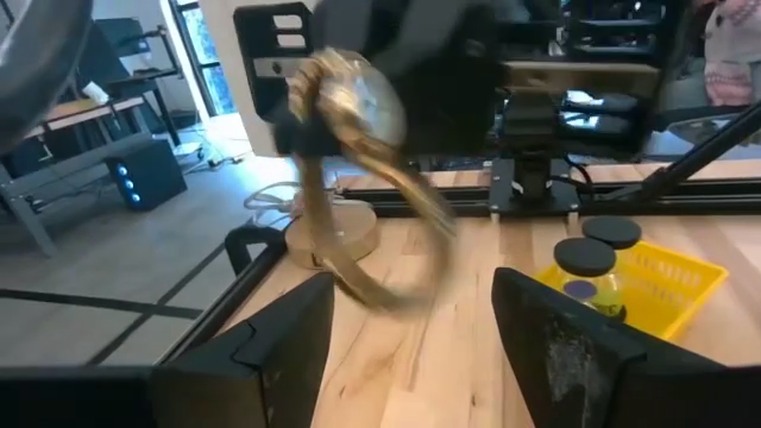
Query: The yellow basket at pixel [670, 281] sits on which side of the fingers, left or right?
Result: Right.
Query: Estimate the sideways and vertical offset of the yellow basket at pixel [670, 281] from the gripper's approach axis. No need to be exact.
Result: 27cm to the right, 13cm down.
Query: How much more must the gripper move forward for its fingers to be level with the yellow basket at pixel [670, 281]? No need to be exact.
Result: 23cm.
